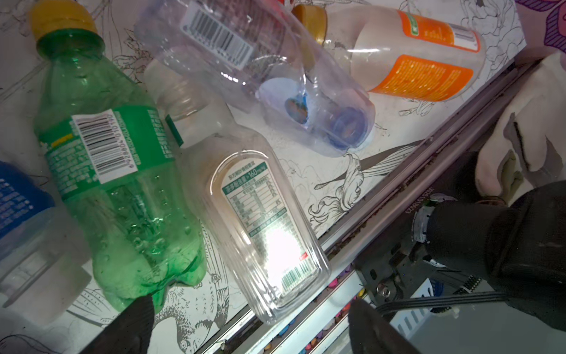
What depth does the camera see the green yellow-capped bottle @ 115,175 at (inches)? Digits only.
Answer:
4.1
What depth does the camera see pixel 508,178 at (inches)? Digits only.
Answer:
12.1
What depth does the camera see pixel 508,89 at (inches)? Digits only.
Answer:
13.9
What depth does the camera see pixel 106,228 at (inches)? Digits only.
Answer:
4.1
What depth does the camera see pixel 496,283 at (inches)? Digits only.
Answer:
8.3
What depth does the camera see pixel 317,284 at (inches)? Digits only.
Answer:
6.0
